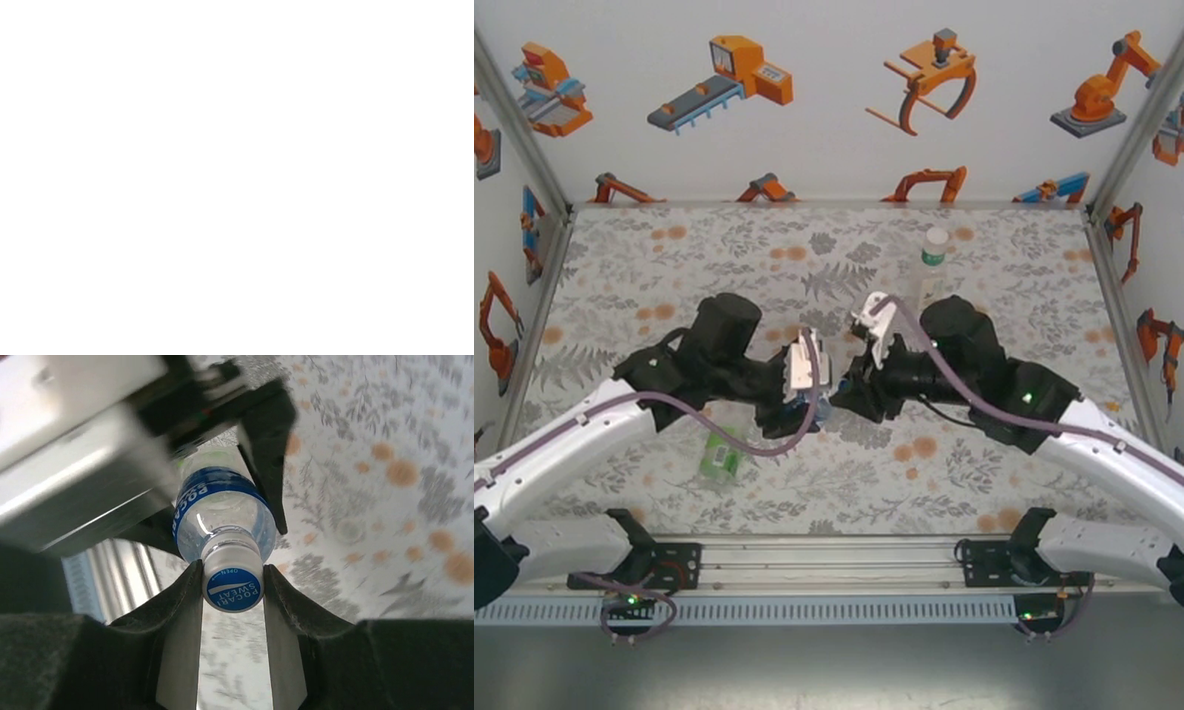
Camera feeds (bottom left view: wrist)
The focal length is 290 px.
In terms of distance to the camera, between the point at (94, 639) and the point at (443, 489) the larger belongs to the point at (443, 489).
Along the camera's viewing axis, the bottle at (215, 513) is 6.2 inches out.
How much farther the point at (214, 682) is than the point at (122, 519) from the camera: 11.7 inches.
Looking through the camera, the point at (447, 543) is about 14.9 inches away.
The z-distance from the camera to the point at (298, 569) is 15.6 inches.
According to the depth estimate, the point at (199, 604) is 4.8 inches from the camera.
